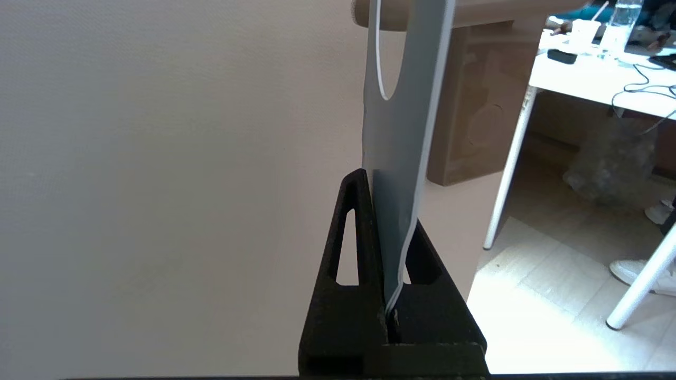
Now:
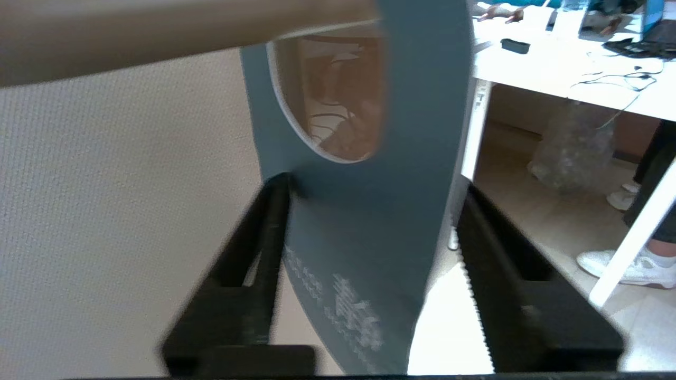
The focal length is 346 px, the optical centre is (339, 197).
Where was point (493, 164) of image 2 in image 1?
[528, 173]
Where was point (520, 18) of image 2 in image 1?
[568, 30]
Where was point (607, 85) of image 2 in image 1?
[652, 94]
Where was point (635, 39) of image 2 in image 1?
out of view
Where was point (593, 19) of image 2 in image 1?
[640, 34]
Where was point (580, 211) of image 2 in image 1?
[615, 223]
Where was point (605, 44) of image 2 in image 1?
[651, 58]
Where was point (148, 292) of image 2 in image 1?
[331, 189]
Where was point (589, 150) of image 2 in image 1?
[628, 163]
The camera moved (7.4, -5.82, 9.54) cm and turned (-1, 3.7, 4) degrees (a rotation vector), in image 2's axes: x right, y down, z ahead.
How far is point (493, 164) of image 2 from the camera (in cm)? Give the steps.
Match in image 1: (528, 173)
Lens distortion: small
Corrected for the turn = (528, 173) rotated by (1, -3.7, -4) degrees = (498, 156)
Shift in y = 156 - 164 = -8 px, too small to triangulate
Depth by eye ≈ 181.0 cm
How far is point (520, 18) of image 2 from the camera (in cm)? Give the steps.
Match in image 1: (568, 30)
Lens distortion: small
Corrected for the turn = (568, 30) rotated by (1, -3.7, -4) degrees = (527, 15)
Shift in x = 527 - 520 = 7 px, too small to triangulate
Depth by eye ≈ 110.5 cm
